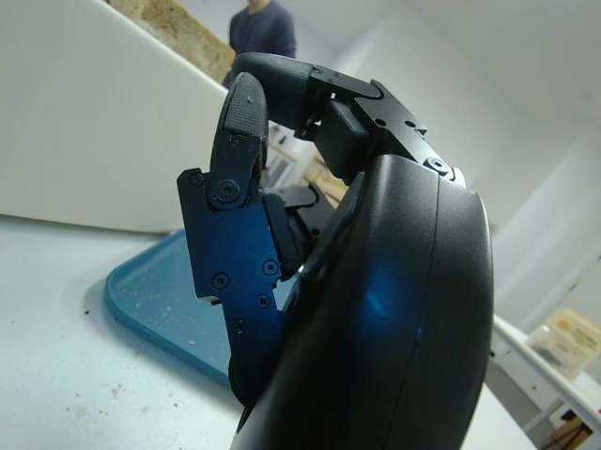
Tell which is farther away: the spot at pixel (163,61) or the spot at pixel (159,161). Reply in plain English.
From the camera's viewpoint, the farther of the spot at pixel (163,61) and the spot at pixel (159,161) is the spot at pixel (159,161).

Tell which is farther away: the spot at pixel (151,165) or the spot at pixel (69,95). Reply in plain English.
From the camera's viewpoint, the farther of the spot at pixel (151,165) and the spot at pixel (69,95) is the spot at pixel (151,165).

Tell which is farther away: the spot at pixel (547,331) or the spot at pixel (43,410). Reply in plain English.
From the camera's viewpoint, the farther of the spot at pixel (547,331) and the spot at pixel (43,410) is the spot at pixel (547,331).

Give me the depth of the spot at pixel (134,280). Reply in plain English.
The spot at pixel (134,280) lies at roughly 0.219 m from the camera.

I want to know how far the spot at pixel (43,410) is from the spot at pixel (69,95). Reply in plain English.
A straight line from the spot at pixel (43,410) to the spot at pixel (69,95) would be 0.172 m long.

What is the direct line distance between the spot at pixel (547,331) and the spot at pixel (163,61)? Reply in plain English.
The spot at pixel (547,331) and the spot at pixel (163,61) sit about 1.711 m from each other.

